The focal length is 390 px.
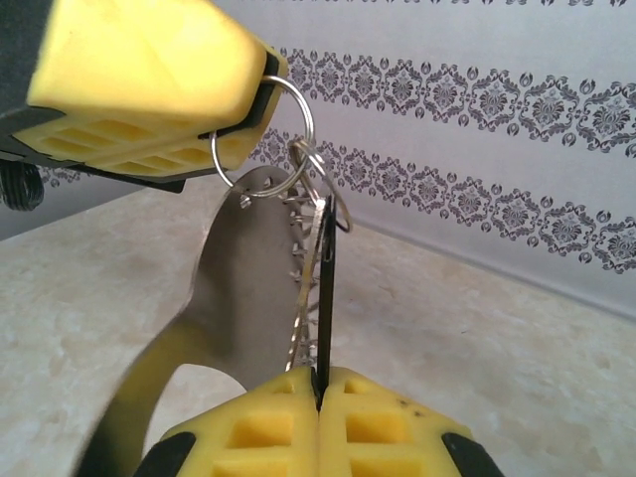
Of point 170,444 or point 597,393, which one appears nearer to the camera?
point 170,444

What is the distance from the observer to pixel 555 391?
35.7 cm

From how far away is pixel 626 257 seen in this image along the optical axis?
0.443 meters

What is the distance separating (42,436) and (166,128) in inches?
14.12

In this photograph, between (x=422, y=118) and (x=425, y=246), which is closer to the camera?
(x=422, y=118)

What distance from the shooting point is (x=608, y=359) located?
0.389m

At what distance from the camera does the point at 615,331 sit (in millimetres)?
422

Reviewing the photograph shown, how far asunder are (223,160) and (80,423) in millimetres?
338

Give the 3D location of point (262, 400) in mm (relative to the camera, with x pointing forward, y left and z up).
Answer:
(74, 11, -30)

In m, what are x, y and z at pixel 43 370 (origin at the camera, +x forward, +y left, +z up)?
(0.372, 0.264, -0.123)

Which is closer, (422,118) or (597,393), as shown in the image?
(597,393)

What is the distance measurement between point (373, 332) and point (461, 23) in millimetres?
368

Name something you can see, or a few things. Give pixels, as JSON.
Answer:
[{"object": "thin wire ring", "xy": [264, 139]}, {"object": "key", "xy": [325, 287]}]

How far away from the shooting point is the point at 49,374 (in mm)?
368

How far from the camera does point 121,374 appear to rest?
1.211 ft

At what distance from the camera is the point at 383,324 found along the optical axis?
429 millimetres

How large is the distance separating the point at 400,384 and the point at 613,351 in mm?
231

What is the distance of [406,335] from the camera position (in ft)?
1.366
